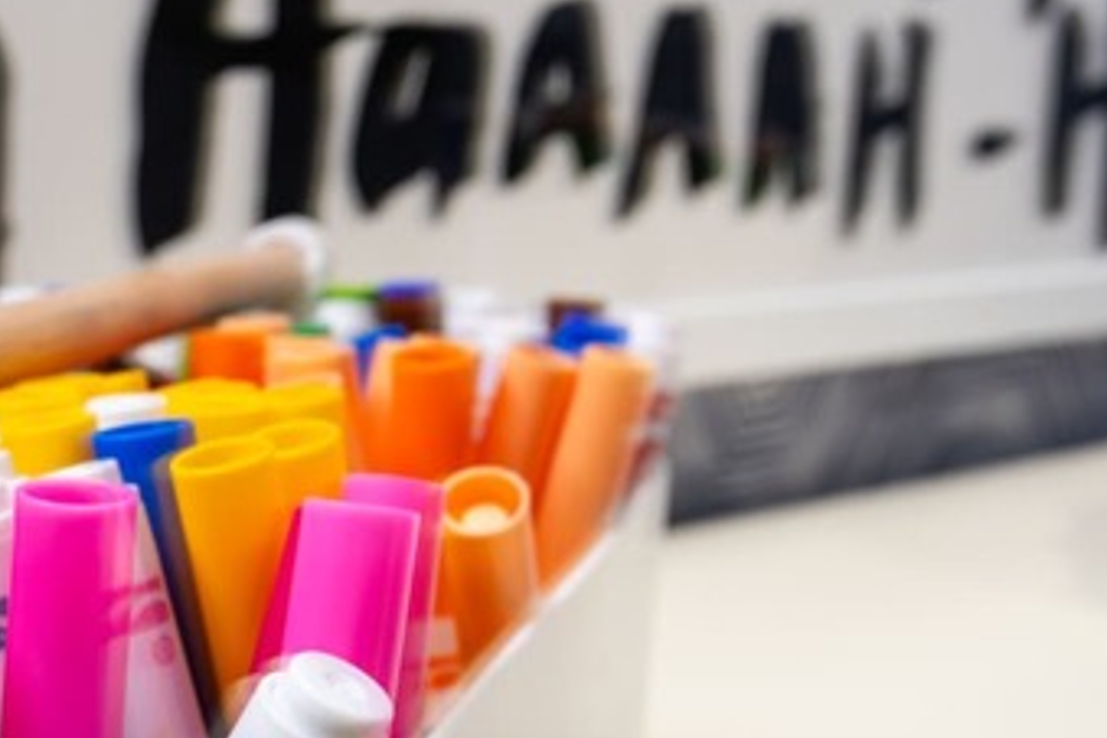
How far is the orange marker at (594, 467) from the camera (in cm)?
33.4
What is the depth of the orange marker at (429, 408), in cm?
32.4
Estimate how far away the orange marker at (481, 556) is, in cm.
28.2
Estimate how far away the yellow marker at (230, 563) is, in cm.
24.7
